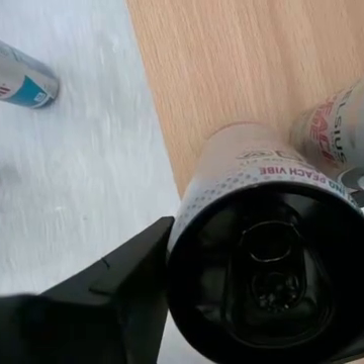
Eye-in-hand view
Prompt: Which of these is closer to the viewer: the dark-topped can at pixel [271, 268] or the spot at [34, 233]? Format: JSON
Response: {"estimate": "dark-topped can at pixel [271, 268]"}

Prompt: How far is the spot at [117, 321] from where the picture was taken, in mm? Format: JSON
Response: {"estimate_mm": 63}

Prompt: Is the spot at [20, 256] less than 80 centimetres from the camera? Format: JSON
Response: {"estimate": true}

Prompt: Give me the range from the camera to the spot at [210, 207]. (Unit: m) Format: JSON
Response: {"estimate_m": 0.082}

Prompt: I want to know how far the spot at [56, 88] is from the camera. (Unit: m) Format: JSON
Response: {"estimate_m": 0.392}

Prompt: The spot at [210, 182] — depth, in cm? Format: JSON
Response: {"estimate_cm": 9.6}

